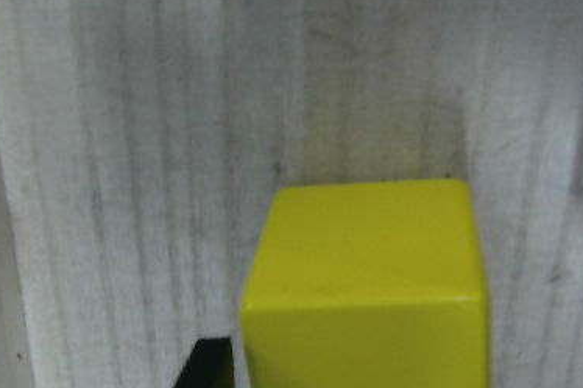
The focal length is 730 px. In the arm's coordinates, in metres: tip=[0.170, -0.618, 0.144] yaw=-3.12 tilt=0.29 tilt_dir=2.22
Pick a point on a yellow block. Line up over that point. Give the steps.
Yellow block: at (365, 313)
Going straight down, the gripper lands at: (419, 303)
Gap right in the image ≈ -0.015 m
Gap up in the image ≈ 0.016 m
Image right, in the arm's axes = (cos(yaw), sin(yaw)) = (cos(-3.12), sin(-3.12)) = (-1.000, -0.022)
Image up, in the arm's axes = (-sin(yaw), cos(yaw)) = (0.022, -1.000)
Move = gap right × image right + gap up × image up = -0.015 × (-1.000, -0.022) + 0.016 × (0.022, -1.000) = (0.015, -0.016) m
New position = tip + move = (0.170, -0.618) + (0.015, -0.016) = (0.185, -0.634) m
Length of the move = √(0.015² + (-0.016)²) = 0.022 m
Lined up to begin with (within 0.02 m)? 0.022 ≥ 0.02, so no
